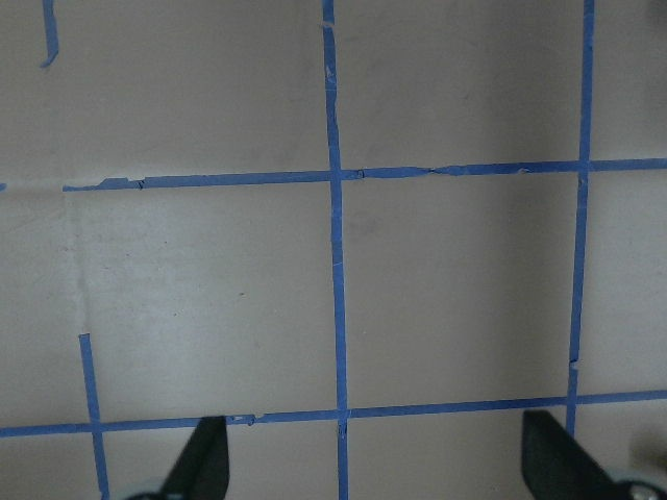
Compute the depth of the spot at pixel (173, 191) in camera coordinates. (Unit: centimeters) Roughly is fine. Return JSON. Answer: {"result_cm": 45}
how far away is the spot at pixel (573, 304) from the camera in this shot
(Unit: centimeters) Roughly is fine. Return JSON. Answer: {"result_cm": 48}
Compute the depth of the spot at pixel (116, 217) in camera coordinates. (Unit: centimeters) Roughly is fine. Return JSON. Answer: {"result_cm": 45}
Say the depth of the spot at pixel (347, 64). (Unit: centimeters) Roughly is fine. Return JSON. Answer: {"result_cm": 44}
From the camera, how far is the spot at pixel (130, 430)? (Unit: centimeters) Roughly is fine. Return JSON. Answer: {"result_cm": 48}
